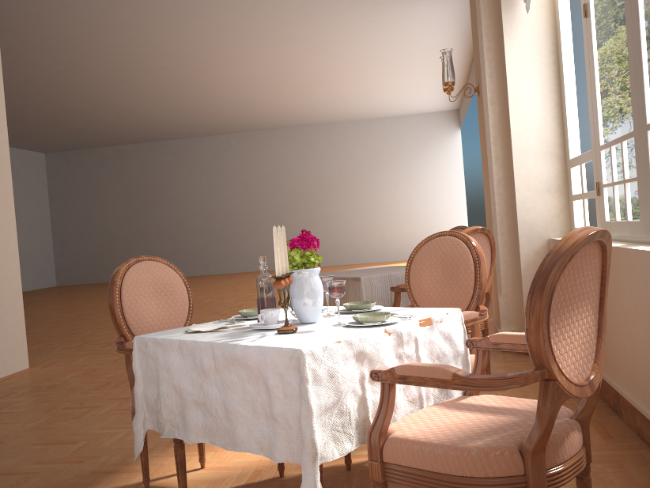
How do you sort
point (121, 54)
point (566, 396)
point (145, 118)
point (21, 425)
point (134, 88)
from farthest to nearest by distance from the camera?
point (145, 118) > point (134, 88) > point (121, 54) > point (21, 425) > point (566, 396)

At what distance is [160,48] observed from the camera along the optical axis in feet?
35.5

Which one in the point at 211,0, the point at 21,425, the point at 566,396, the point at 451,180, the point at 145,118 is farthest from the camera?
the point at 451,180

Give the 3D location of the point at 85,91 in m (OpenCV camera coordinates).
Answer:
(-4.56, -2.90, 13.30)

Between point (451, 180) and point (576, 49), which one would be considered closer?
point (576, 49)

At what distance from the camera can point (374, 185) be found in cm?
1956

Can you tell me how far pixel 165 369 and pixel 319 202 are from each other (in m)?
17.7

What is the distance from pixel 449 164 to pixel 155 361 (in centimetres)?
1766

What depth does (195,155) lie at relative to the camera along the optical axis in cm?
2030

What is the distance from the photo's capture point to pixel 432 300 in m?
2.99

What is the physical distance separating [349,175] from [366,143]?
1.00 meters

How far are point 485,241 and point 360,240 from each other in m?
15.6

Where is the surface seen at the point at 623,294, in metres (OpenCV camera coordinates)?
(1.29, 0.22, 3.03)

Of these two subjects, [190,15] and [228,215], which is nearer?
[190,15]

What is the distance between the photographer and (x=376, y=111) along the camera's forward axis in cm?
1843

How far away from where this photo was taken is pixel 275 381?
1.84 m

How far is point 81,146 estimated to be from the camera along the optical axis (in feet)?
66.4

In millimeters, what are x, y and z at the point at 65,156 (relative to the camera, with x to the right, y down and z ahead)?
(-7752, -2619, 20876)

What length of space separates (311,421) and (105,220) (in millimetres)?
20100

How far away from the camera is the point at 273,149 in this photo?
786 inches

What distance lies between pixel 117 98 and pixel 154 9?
5.53 m

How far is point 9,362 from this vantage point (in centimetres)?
580
